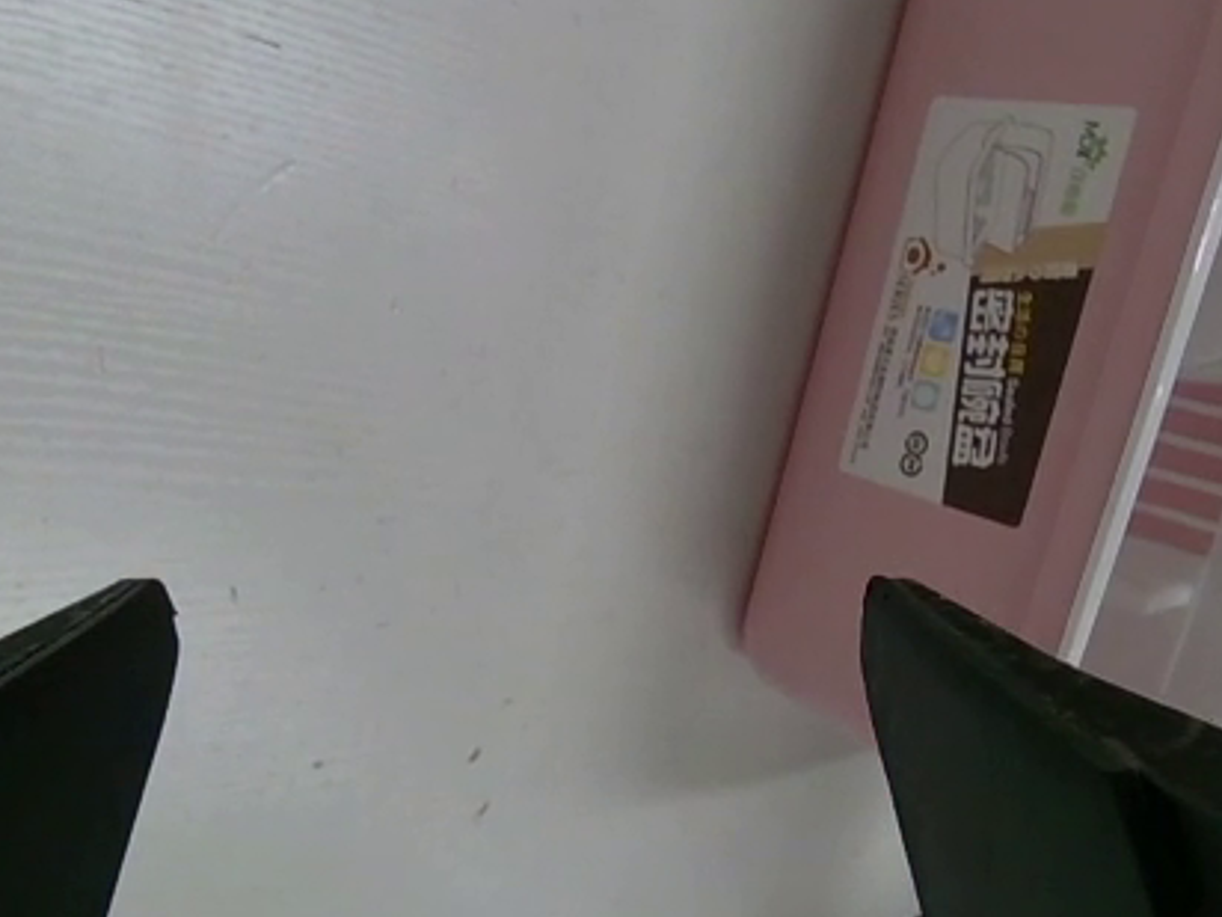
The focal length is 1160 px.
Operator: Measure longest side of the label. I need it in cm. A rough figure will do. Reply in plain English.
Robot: Around 15 centimetres, longest side.
